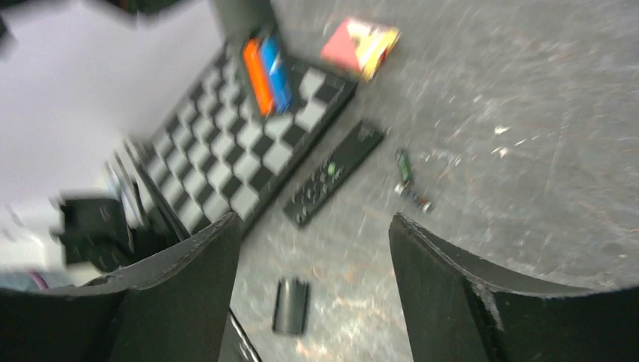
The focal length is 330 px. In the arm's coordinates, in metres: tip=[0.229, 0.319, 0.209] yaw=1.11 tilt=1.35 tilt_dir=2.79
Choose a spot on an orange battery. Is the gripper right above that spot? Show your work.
Orange battery: at (252, 48)
Spot straight below the gripper: (408, 279)
Error right in the image: about -0.039 m
Error up in the image: about 0.115 m
Image right, in the arm's axes = (cos(yaw), sin(yaw)) = (cos(1.11), sin(1.11)) = (0.445, 0.896)
Image up, in the arm's axes = (-sin(yaw), cos(yaw)) = (-0.896, 0.445)
Move = error right * image right + error up * image up = -0.039 * (0.445, 0.896) + 0.115 * (-0.896, 0.445) = (-0.120, 0.016) m
New position = tip + move = (0.229, 0.319) + (-0.120, 0.016) = (0.109, 0.335) m
Distance to move = sqrt((-0.120)^2 + 0.016^2) = 0.121 m
Lined up (within 0.02 m)? 0.121 >= 0.02, so no
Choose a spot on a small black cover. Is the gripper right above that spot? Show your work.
Small black cover: at (289, 317)
Spot straight below the gripper: (408, 279)
Error right in the image: about -0.132 m
Error up in the image: about -0.032 m
Image right, in the arm's axes = (cos(yaw), sin(yaw)) = (cos(1.11), sin(1.11)) = (0.445, 0.896)
Image up, in the arm's axes = (-sin(yaw), cos(yaw)) = (-0.896, 0.445)
Move = error right * image right + error up * image up = -0.132 * (0.445, 0.896) + (-0.032) * (-0.896, 0.445) = (-0.030, -0.133) m
New position = tip + move = (0.229, 0.319) + (-0.030, -0.133) = (0.199, 0.186) m
Distance to move = sqrt((-0.030)^2 + (-0.133)^2) = 0.136 m
Lined up (within 0.02 m)? 0.136 >= 0.02, so no
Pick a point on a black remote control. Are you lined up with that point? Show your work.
Black remote control: at (365, 137)
Spot straight below the gripper: (408, 279)
Error right in the image: about -0.029 m
Error up in the image: about 0.162 m
Image right, in the arm's axes = (cos(yaw), sin(yaw)) = (cos(1.11), sin(1.11)) = (0.445, 0.896)
Image up, in the arm's axes = (-sin(yaw), cos(yaw)) = (-0.896, 0.445)
Move = error right * image right + error up * image up = -0.029 * (0.445, 0.896) + 0.162 * (-0.896, 0.445) = (-0.158, 0.046) m
New position = tip + move = (0.229, 0.319) + (-0.158, 0.046) = (0.071, 0.365) m
Distance to move = sqrt((-0.158)^2 + 0.046^2) = 0.165 m
Lined up (within 0.02 m)? 0.165 >= 0.02, so no
